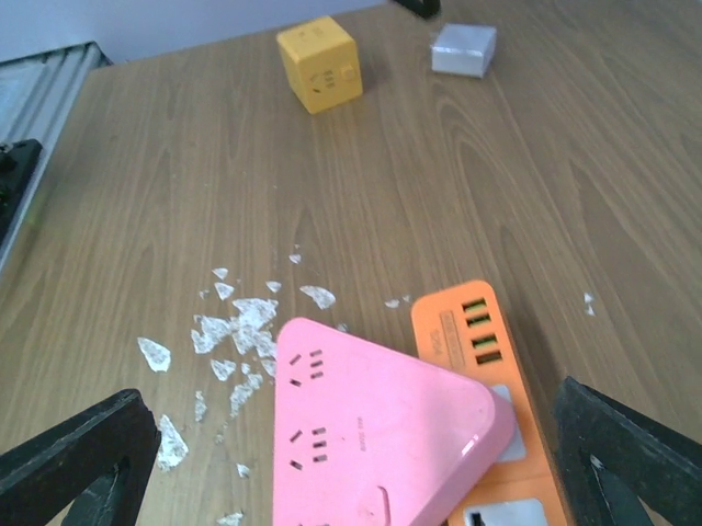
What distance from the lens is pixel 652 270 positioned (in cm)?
27.6

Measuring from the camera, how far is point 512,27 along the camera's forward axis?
0.466m

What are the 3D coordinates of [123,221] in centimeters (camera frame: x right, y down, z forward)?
(-20.3, -3.8, 37.7)

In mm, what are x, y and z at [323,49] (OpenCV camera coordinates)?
(-27, -192, 381)

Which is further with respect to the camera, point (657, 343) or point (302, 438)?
point (657, 343)

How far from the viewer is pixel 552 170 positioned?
1.108 ft

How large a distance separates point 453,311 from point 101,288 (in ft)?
0.893

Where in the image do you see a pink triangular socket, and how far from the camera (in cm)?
(373,429), 19.6 cm

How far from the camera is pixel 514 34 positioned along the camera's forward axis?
45.7 centimetres

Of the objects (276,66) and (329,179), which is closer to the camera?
(329,179)

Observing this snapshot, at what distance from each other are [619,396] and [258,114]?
39.3cm

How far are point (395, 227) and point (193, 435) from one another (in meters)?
0.197

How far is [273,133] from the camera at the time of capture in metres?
0.419

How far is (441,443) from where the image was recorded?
177 mm

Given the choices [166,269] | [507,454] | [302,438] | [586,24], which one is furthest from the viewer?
[586,24]

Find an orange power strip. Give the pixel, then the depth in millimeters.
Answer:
(483, 341), 225 millimeters

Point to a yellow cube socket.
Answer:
[319,65]

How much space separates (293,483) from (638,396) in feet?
0.627

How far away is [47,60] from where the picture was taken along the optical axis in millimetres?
592

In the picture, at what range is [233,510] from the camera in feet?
0.757
